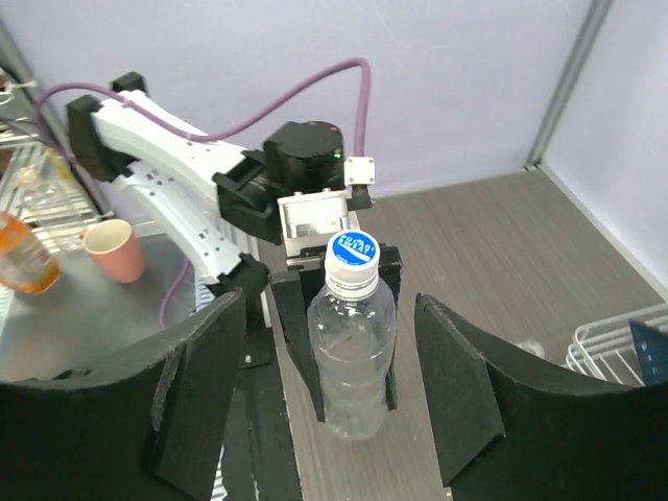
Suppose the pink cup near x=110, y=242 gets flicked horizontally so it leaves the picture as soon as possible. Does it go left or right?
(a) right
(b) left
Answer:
b
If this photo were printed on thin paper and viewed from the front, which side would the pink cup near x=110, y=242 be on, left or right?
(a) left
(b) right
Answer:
a
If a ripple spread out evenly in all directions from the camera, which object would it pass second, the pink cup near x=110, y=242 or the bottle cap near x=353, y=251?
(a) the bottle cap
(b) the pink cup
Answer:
b
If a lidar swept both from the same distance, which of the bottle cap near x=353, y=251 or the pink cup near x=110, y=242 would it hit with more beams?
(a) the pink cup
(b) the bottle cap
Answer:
a
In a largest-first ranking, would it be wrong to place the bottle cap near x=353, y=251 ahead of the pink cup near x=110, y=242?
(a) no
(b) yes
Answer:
b
